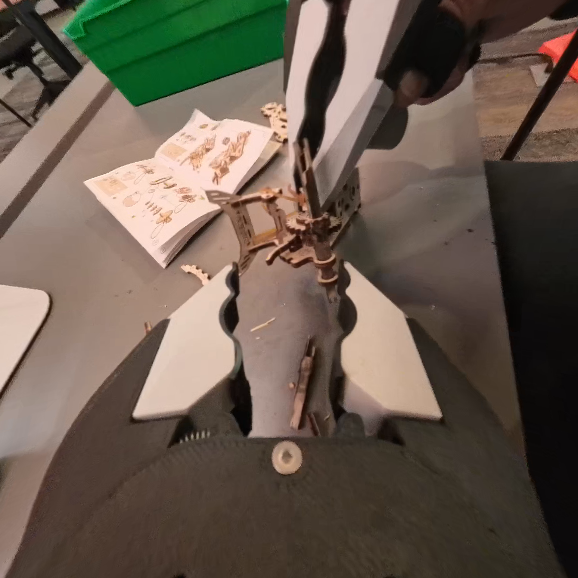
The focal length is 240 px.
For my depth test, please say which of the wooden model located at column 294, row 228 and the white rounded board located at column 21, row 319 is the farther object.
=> white rounded board
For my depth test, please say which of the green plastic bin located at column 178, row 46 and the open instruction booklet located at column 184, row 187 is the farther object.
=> green plastic bin
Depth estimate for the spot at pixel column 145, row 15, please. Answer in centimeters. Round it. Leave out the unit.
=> 30
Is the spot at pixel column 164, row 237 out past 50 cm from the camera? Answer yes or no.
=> no
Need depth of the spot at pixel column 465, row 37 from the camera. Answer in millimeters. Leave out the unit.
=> 105
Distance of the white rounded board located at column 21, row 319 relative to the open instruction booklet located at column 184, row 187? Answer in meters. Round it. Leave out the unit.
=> 0.22
